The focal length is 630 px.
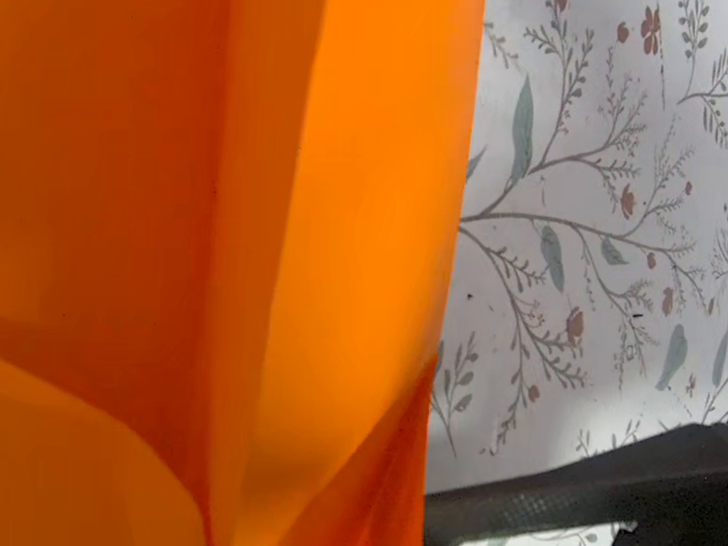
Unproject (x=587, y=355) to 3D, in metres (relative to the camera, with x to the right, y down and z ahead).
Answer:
(0.076, 0.027, 0.225)

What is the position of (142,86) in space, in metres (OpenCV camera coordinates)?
(-0.036, -0.028, 0.100)

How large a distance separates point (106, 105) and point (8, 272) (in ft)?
0.093

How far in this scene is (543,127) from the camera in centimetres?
19.7

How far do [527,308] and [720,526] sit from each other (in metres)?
0.075

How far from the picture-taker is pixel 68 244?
93 mm

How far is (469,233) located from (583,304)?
70 mm

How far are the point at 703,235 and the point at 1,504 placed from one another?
297 mm

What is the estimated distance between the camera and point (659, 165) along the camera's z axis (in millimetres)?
258

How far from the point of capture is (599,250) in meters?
0.227

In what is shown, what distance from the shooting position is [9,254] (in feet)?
0.292

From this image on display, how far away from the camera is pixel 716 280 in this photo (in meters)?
0.313

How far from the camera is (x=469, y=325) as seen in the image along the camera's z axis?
17.5 centimetres

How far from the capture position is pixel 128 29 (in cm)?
9.9

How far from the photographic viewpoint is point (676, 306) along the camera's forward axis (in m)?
0.280

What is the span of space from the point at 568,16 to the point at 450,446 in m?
0.129

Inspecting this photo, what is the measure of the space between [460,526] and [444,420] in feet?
0.127

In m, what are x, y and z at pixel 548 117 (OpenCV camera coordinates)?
(0.055, -0.044, 0.199)
